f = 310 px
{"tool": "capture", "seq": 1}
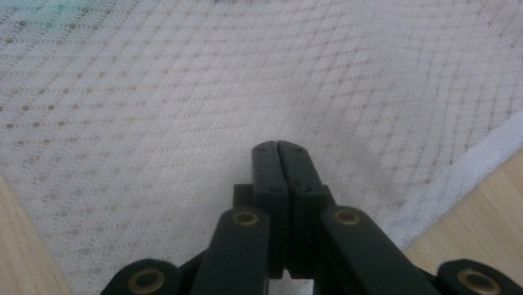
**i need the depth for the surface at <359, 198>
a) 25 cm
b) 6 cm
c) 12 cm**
c)

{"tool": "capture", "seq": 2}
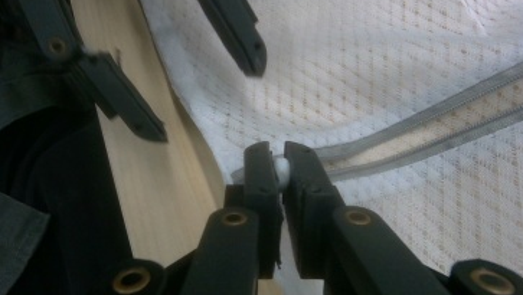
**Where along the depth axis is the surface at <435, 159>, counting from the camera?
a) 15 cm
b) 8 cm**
a)

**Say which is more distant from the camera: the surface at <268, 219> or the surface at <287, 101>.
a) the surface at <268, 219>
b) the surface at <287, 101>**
b)

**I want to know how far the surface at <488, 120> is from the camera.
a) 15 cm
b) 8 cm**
a)

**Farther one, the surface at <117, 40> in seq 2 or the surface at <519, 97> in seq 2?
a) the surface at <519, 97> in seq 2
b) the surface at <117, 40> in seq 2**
b)

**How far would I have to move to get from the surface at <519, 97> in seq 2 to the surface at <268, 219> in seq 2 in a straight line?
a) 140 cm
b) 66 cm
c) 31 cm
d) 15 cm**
d)

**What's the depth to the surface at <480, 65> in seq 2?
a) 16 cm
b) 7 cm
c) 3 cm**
a)

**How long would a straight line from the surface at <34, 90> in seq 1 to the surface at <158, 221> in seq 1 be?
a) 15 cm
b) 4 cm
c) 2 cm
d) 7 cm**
d)

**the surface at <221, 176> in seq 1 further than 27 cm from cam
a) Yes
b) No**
b)

